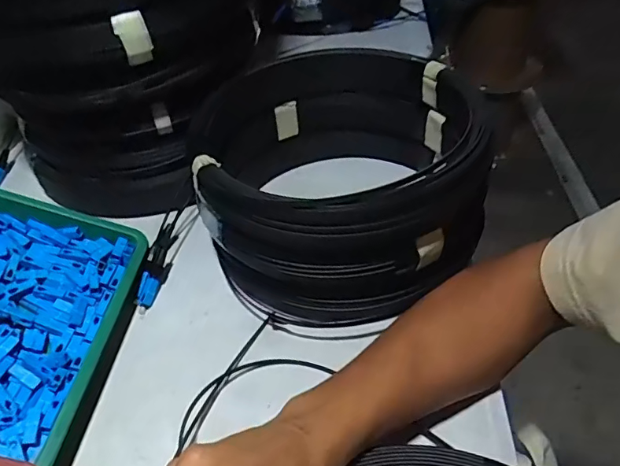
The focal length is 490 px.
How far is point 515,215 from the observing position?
1.398 m

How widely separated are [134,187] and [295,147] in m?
0.183

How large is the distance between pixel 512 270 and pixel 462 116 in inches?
6.89

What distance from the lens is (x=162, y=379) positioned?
1.303 feet

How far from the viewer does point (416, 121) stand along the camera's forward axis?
0.519 meters

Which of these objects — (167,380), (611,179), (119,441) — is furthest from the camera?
(611,179)

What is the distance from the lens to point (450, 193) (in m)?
0.361

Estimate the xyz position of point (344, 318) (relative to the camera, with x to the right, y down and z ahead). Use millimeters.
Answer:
(28, 70, 407)

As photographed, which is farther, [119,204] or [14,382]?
[119,204]

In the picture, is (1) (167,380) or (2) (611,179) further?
(2) (611,179)

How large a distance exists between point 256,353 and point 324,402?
124mm

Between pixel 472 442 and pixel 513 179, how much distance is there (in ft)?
4.118

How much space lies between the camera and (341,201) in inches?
13.31

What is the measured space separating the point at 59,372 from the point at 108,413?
5.1 centimetres

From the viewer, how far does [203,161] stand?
388mm

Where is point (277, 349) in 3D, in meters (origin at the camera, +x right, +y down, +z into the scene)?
(-0.027, 0.096, 0.408)

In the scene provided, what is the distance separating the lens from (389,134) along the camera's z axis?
0.550 m

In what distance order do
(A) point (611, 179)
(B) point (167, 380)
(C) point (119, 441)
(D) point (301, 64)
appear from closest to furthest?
(C) point (119, 441) → (B) point (167, 380) → (D) point (301, 64) → (A) point (611, 179)

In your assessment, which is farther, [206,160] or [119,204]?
[119,204]

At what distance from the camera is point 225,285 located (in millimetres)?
460

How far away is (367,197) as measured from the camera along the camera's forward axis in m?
0.339

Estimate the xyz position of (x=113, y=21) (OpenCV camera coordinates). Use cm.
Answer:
(-16.2, -17.4, 40.8)

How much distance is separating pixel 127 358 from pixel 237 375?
10.0 centimetres
